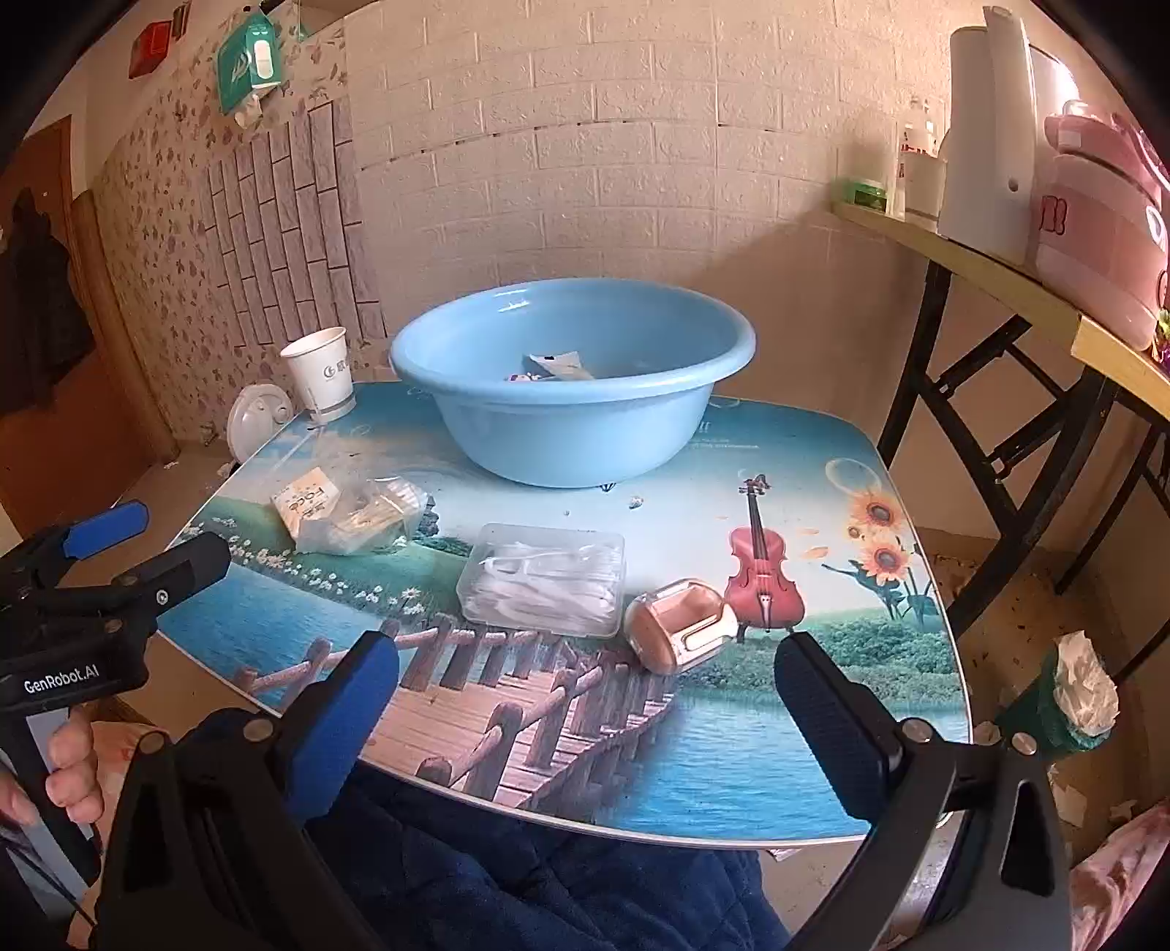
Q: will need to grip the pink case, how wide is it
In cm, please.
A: 5 cm
